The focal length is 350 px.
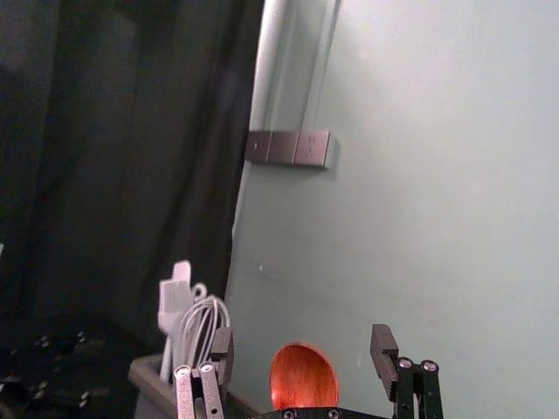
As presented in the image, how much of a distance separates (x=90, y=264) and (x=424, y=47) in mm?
901

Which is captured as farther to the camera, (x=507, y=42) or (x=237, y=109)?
(x=237, y=109)

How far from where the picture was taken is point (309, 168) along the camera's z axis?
0.879 metres

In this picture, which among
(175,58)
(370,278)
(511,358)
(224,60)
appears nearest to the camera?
(511,358)

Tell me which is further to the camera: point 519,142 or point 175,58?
point 175,58

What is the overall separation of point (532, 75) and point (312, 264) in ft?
1.934

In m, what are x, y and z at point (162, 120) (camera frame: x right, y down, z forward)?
(-0.290, -0.224, 0.858)

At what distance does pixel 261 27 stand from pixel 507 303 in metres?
0.931

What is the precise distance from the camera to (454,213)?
68.5 cm

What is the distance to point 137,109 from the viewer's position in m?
0.813

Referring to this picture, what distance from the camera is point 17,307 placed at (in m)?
0.701

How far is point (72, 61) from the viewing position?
0.708 m

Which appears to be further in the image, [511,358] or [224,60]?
[224,60]

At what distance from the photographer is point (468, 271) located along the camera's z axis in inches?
26.06

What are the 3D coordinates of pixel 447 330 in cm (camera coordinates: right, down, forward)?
(33.2, 23.7, 67.2)

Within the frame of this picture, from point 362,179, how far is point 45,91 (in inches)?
27.20

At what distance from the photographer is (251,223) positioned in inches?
38.05

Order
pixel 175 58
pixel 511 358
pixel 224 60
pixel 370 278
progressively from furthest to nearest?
pixel 224 60, pixel 175 58, pixel 370 278, pixel 511 358

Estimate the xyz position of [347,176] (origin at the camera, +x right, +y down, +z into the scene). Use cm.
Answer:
(16.3, -8.0, 82.0)

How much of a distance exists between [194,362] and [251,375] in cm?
66.6

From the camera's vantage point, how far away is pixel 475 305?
0.650 m

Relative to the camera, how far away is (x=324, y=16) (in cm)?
90.0

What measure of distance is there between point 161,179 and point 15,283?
37.4cm
